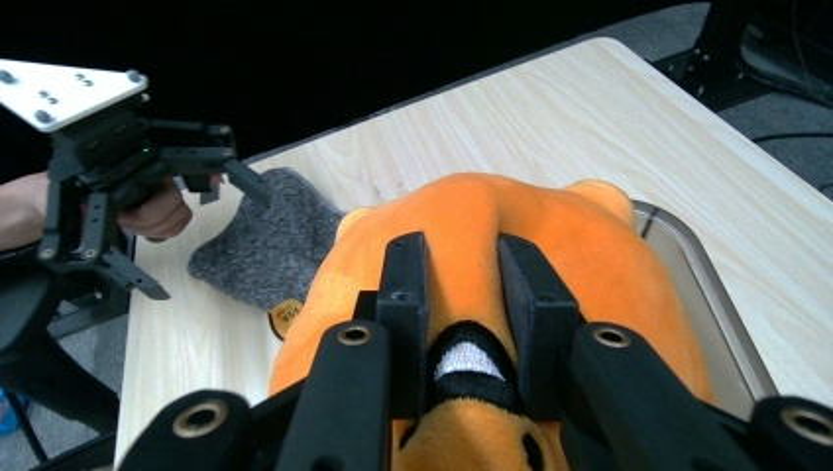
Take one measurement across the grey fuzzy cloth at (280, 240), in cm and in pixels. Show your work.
Real size ≈ 12.1 cm
Edge pixels: (231, 296), (320, 196)
Apparent size = √((320 - 231)² + (296 - 196)²) = 134 px
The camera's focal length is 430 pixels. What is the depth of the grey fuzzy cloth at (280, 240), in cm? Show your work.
Distance = focal length × real size / apparent size = 430 × 12.1 / 134 = 38.8 cm
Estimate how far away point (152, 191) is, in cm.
32.8
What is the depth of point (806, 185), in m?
0.357
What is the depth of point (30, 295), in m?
0.370
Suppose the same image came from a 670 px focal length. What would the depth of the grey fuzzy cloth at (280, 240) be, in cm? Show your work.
Distance = focal length × real size / apparent size = 670 × 12.1 / 134 = 60.5 cm
